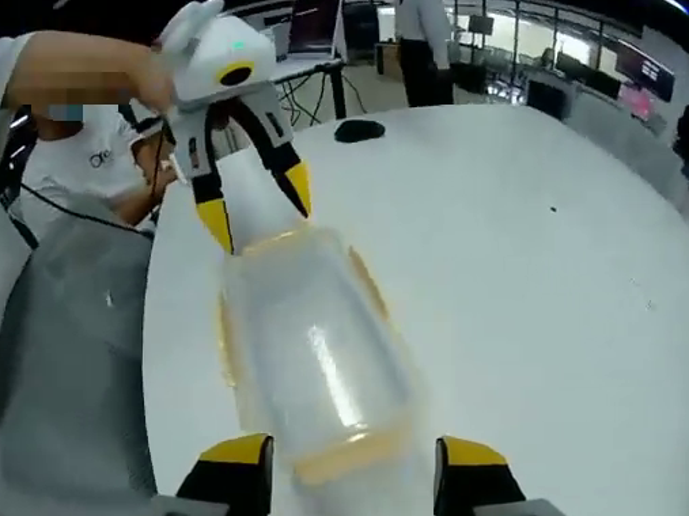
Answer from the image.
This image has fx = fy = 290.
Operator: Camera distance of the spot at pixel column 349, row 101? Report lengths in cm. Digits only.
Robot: 324.0
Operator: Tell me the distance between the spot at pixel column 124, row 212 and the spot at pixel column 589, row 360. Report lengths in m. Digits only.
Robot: 0.994
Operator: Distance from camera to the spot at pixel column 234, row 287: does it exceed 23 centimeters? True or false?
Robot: true
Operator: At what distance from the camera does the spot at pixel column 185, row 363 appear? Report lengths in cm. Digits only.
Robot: 24.9
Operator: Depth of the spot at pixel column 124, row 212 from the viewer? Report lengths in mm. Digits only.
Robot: 628
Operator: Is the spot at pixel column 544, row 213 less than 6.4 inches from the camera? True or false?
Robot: false
